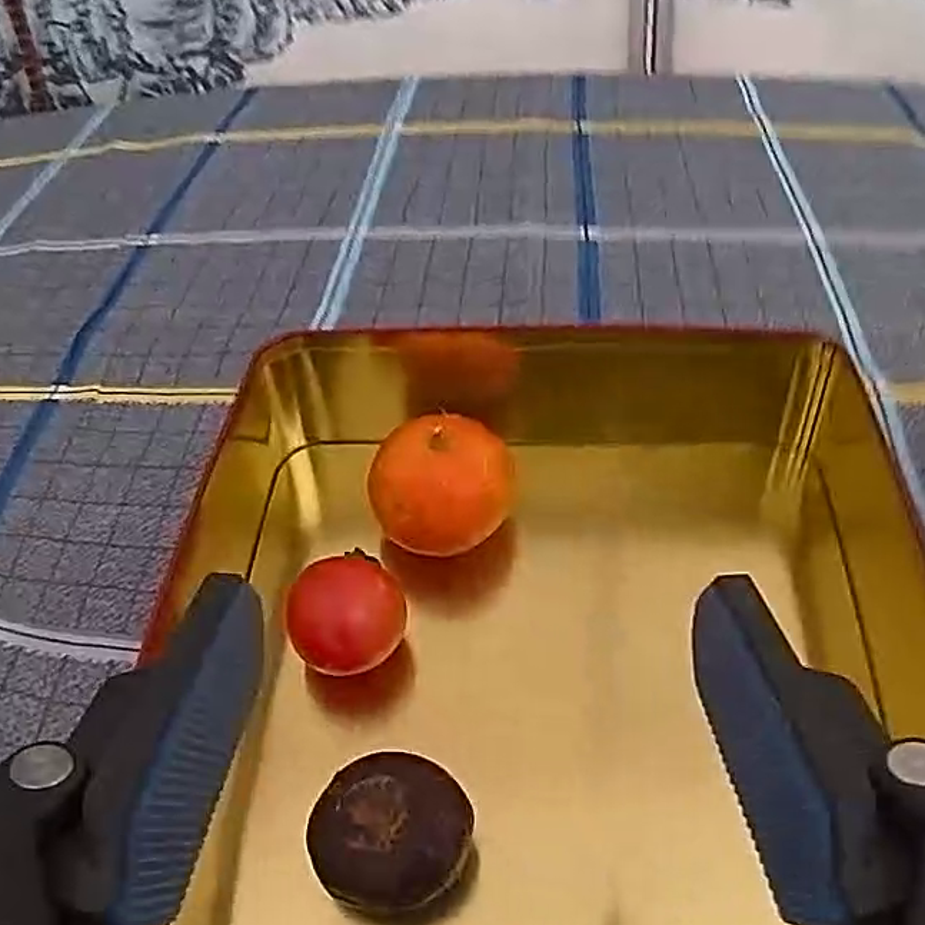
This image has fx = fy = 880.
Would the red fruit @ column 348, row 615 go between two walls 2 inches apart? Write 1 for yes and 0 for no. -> 1
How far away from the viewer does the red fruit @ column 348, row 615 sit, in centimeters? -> Looks like 20.7 centimeters.
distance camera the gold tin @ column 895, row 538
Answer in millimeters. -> Estimated at 200 millimeters.
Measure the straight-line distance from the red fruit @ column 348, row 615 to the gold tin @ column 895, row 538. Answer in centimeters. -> About 13.7 centimeters.
